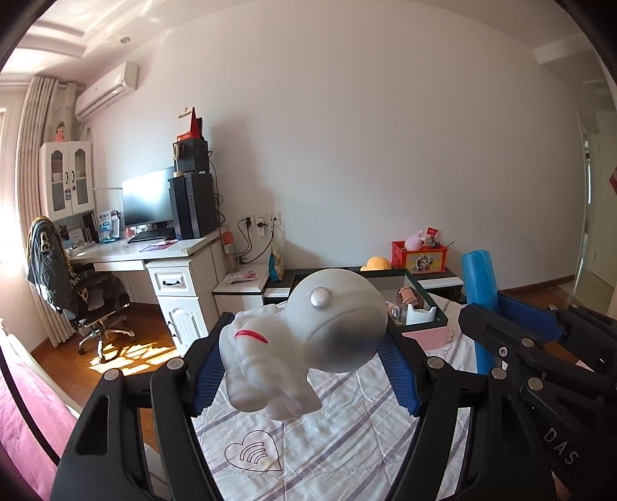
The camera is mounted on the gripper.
What's the camera depth reading for the spot at 236,198? -> about 1.51 m
How much further from the camera does the spot at 120,223 appear to be than the white figurine seen at 305,343? -> about 1.53 m
Is the spot at 338,226 nearer than 2.5 m to the camera or not? Answer yes or no. -> yes
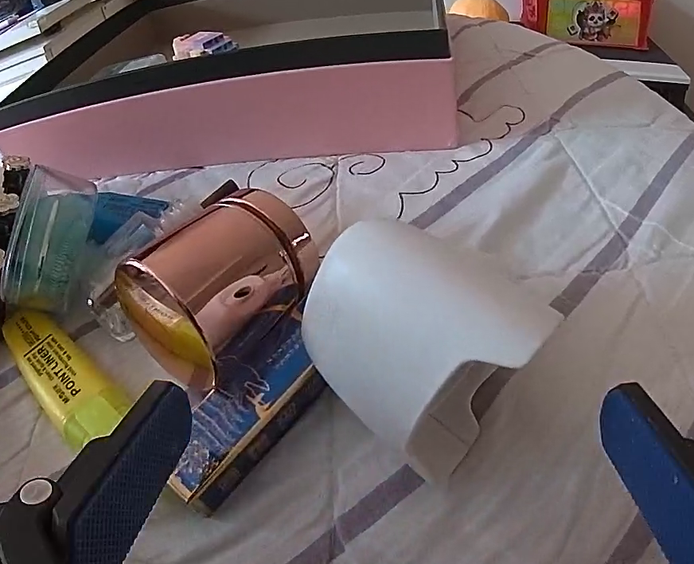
What's the camera depth reading for the blue booklet seen at 251,421? -> about 0.13 m
How much further from the camera does the spot at 533,109 appear to be than the rose-gold can seen at 211,285? -> about 0.10 m
Is the spot at 317,25 nearer than 0.5 m to the camera or not? Answer yes or no. -> yes
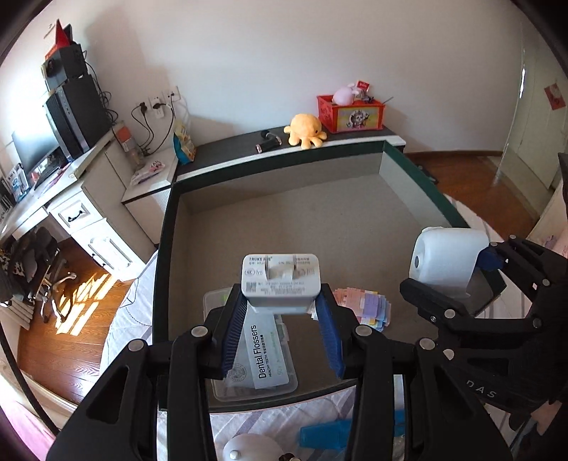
What's the camera depth reading for the box seen at 391,167? -> about 0.26 m
How much further from the camera does the spot at 386,124 appear to be than the charger seen at 280,280? -> about 1.14 m
Is the spot at 317,293 nearer than 0.2 m to the camera or not? Answer yes or no. -> yes
